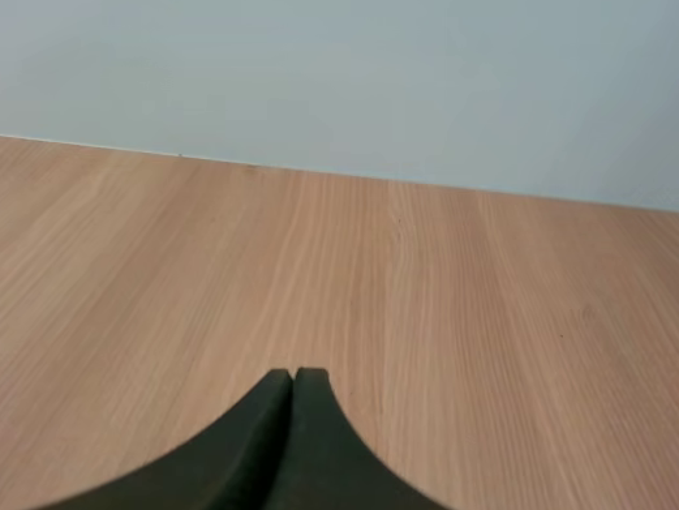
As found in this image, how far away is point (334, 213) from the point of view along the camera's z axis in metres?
0.432

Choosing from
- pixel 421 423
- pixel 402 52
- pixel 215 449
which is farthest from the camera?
pixel 402 52

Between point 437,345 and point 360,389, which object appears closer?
point 360,389

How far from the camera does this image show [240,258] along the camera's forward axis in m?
0.370

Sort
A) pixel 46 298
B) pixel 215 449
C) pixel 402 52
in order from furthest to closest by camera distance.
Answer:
pixel 402 52 > pixel 46 298 > pixel 215 449

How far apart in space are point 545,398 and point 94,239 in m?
0.325

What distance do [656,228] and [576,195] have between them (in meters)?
0.076

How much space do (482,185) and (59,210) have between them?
371 mm

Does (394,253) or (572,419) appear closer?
(572,419)

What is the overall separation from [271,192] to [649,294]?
1.038 feet

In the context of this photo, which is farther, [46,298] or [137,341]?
[46,298]

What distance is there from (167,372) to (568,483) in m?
0.216

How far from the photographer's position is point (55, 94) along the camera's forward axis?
0.468 m

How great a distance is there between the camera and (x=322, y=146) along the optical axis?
476mm

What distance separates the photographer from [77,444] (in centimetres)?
24.2

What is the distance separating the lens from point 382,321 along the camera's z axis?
0.327 metres

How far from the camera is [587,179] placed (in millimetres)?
472

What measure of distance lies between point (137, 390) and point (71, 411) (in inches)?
1.26

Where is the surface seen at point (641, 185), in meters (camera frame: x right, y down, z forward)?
(0.290, -0.066, 0.472)

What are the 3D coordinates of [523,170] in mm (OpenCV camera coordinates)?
(175, -81, 473)

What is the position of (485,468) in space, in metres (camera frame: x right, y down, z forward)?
(0.072, 0.106, 0.247)

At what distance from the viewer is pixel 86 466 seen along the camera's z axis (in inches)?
9.20

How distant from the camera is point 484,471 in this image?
9.66 inches
